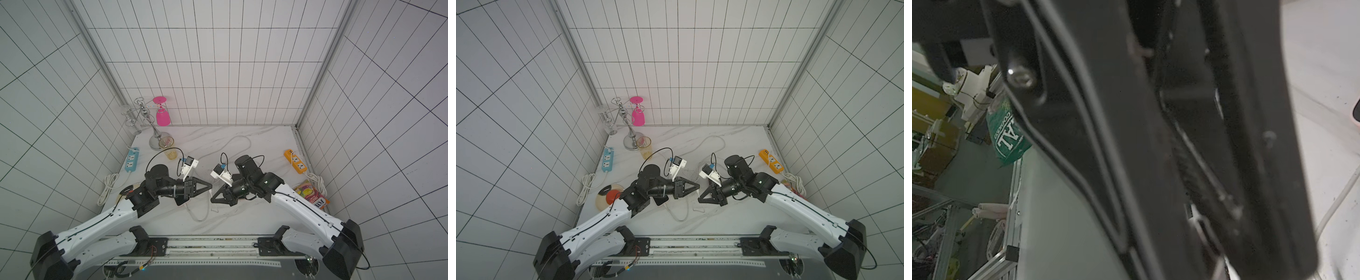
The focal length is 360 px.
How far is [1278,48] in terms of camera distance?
0.171ft

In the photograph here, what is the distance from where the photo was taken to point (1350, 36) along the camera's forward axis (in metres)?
0.351

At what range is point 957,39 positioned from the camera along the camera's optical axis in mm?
97

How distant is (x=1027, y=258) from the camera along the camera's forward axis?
71.0 centimetres

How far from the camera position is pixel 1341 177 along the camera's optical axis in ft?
0.984

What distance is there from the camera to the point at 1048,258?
64.7cm

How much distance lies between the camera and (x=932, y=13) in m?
0.092

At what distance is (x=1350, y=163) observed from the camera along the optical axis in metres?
0.299

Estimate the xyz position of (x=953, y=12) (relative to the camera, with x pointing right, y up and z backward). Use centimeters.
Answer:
(-4.2, 2.8, -9.2)

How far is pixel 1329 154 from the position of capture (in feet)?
1.044
